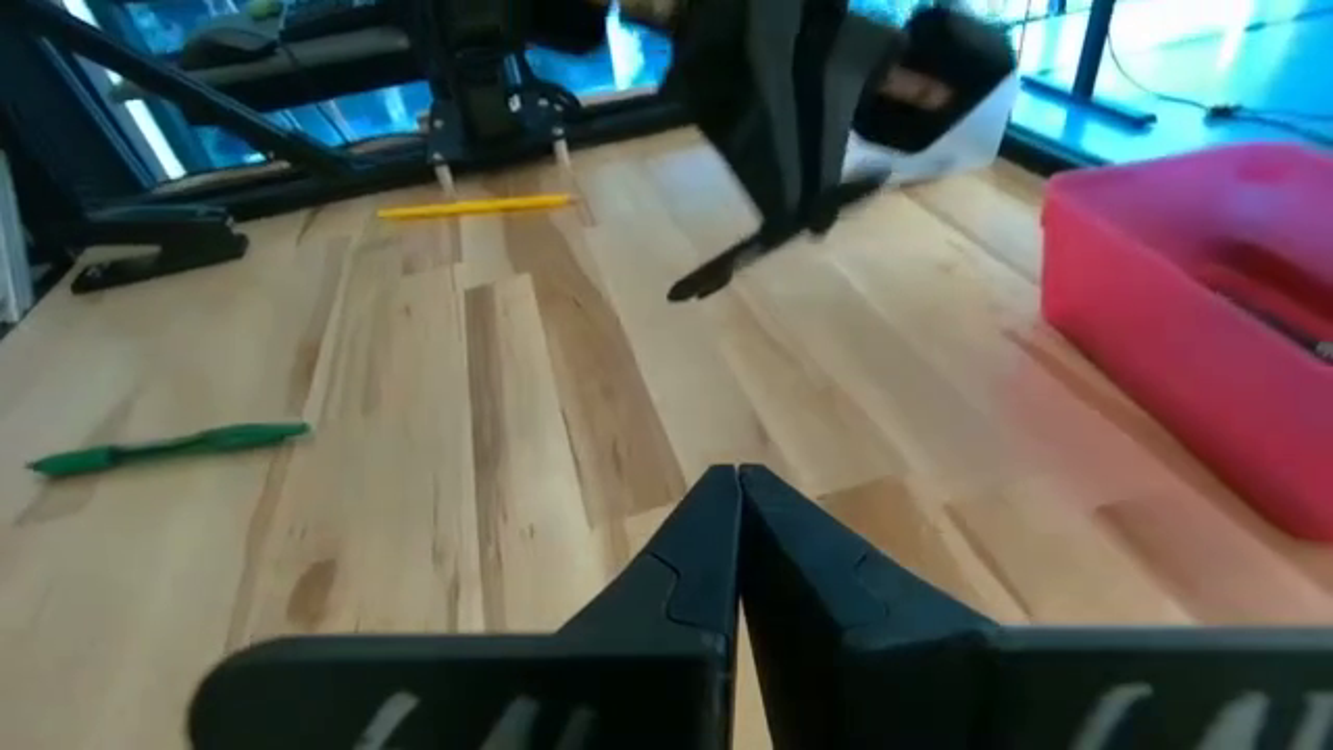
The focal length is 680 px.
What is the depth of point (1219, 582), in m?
0.223
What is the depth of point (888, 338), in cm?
35.0
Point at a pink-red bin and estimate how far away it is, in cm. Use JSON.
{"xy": [1136, 294], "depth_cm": 27.4}
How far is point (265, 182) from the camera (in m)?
0.605
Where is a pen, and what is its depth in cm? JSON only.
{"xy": [242, 436], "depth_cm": 33.4}
